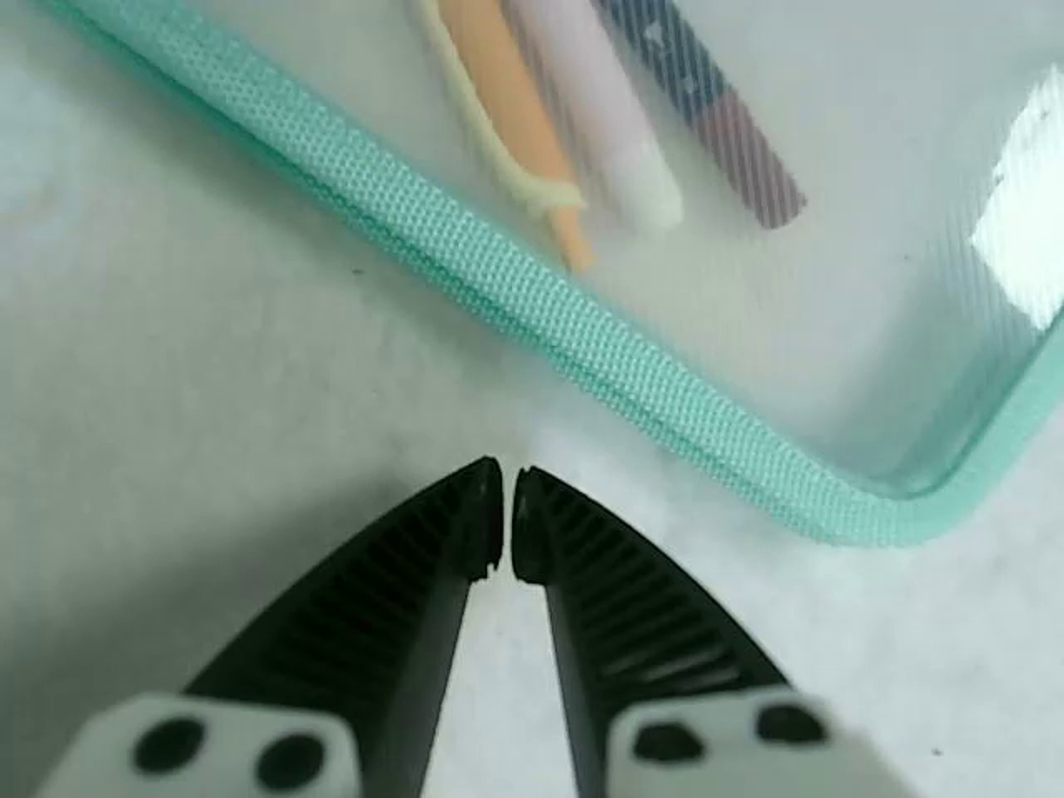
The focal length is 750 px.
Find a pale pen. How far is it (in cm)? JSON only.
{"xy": [602, 142], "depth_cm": 15.1}
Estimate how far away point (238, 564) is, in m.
0.14
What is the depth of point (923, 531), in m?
0.15
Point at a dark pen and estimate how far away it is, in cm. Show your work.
Pixel: (707, 98)
Edge pixels: (682, 118), (727, 83)
Apparent size = √((727 - 682)² + (118 - 83)²) = 57 px
Actual size ≈ 1.3 cm
Distance from the camera = focal length × actual size / apparent size = 750 × 1.3 / 57 = 17.1 cm
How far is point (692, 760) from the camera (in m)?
0.07
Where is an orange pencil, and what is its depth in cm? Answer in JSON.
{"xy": [519, 125], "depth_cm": 14.9}
